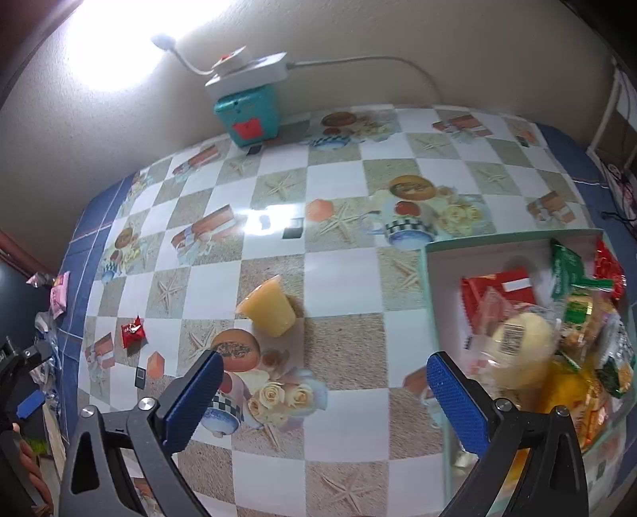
Depth of pixel (264, 477) from the viewer?
0.153 metres

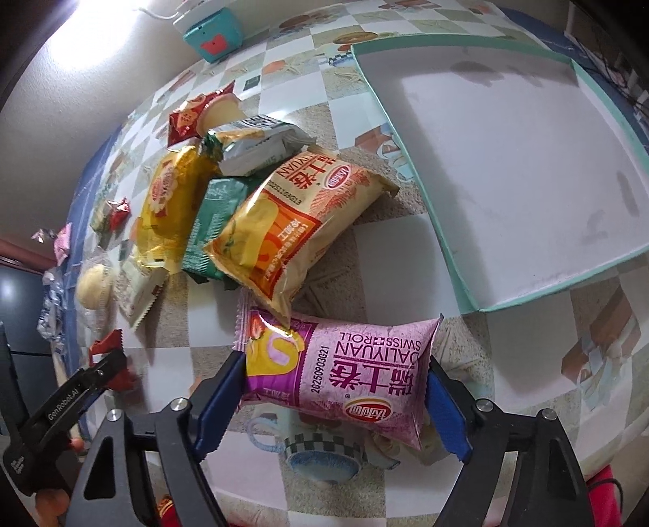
Depth of pixel (377, 81) from the viewer?
0.155 metres

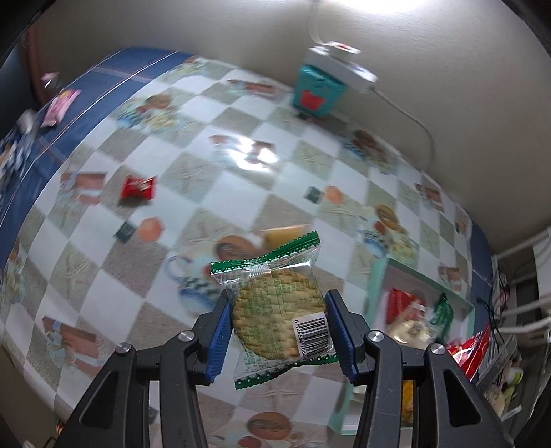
Depth of pixel (143, 133) from the viewer?
0.263 metres

